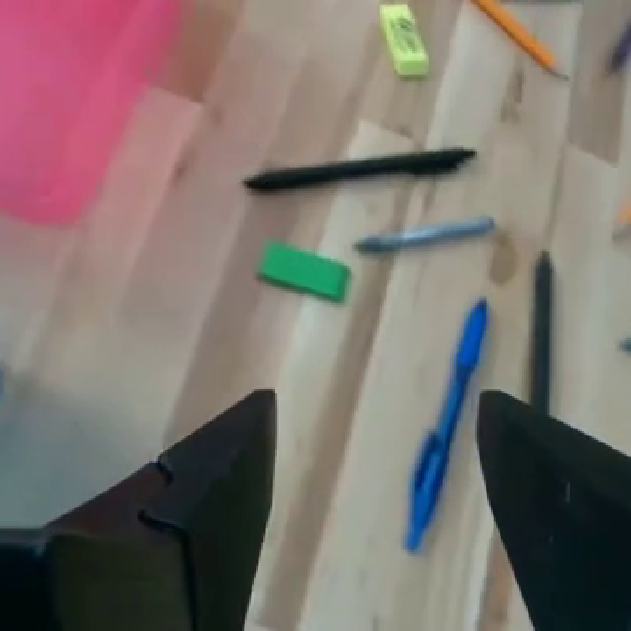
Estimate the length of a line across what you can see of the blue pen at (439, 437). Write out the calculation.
Real span: about 14.1 cm
Endpoints: (407, 550), (479, 301)
Span in the image = sqrt((479 - 407)^2 + (550 - 301)^2) = 259 px
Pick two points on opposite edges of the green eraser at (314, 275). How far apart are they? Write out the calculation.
Real span: about 4.8 cm
Endpoints: (261, 258), (346, 286)
Span in the image = sqrt((346 - 261)^2 + (286 - 258)^2) = 89 px
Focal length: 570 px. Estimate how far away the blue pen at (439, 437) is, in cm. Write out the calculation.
Distance from the camera = focal length * real span / span in the image = 570 * 14.1 / 259 = 31.0 cm
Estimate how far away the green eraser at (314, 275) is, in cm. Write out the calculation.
Distance from the camera = focal length * real span / span in the image = 570 * 4.8 / 89 = 30.7 cm
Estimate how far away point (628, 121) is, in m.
0.394
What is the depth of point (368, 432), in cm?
29.7
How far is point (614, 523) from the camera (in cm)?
6.5
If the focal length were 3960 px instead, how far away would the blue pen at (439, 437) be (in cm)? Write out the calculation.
Distance from the camera = focal length * real span / span in the image = 3960 * 14.1 / 259 = 215.6 cm
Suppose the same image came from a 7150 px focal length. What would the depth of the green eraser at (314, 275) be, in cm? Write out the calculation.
Distance from the camera = focal length * real span / span in the image = 7150 * 4.8 / 89 = 385.6 cm
